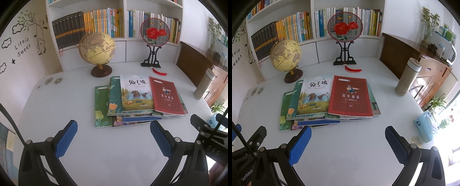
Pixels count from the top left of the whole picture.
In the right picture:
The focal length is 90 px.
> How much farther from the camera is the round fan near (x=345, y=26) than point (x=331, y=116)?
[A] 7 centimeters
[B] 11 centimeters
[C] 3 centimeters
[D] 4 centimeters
B
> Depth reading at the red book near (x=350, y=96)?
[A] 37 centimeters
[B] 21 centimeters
A
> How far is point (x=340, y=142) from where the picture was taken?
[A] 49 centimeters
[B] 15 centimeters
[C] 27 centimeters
C
